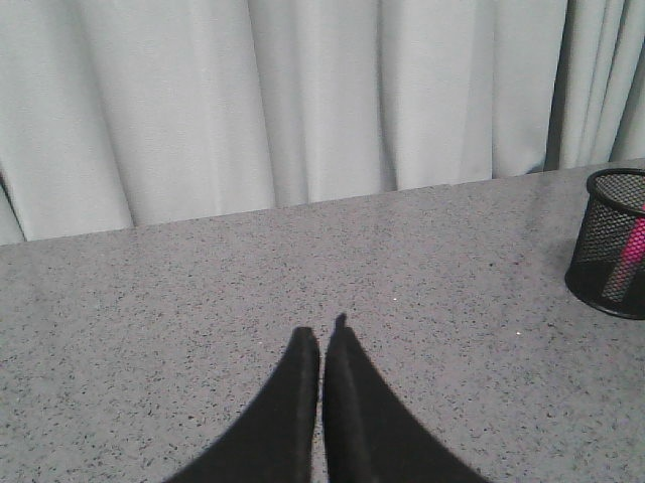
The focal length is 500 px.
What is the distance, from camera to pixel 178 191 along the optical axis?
0.556m

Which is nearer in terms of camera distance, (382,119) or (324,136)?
(324,136)

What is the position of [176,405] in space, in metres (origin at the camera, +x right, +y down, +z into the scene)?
(-0.098, 0.123, 0.334)

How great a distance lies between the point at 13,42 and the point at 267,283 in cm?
29.9

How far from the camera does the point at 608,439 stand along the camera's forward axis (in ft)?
1.004

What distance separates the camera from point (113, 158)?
1.699 feet

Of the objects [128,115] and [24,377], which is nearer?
[24,377]

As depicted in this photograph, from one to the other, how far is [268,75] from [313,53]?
0.184ft

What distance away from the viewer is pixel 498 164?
0.683 metres

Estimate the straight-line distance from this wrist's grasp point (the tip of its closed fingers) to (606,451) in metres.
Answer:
0.270

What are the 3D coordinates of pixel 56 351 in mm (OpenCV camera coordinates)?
(-201, 99, 380)

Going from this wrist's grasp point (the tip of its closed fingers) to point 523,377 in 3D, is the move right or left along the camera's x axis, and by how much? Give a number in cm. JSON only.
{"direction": "right", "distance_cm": 14.0}

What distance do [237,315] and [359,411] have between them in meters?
0.347

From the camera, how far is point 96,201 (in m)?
0.519

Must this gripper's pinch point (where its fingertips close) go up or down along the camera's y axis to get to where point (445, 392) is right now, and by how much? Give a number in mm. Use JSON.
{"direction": "down", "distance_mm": 84}

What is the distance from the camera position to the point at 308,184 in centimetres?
58.7

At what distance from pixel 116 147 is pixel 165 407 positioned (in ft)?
0.988

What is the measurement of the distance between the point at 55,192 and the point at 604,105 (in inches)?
26.75

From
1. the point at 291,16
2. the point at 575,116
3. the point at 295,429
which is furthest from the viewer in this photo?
the point at 575,116

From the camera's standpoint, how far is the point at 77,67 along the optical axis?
1.523 ft

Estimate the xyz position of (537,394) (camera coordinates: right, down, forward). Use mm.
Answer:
(144, 117, 337)

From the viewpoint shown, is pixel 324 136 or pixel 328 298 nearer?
pixel 328 298

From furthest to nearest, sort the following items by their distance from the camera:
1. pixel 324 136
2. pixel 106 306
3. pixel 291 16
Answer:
pixel 324 136, pixel 291 16, pixel 106 306

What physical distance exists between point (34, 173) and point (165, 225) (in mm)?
133

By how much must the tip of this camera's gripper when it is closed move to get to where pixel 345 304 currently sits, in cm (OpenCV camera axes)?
(1.9, 3.8, 30.7)

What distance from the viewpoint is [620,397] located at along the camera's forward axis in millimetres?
333

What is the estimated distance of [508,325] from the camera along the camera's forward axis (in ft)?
1.301
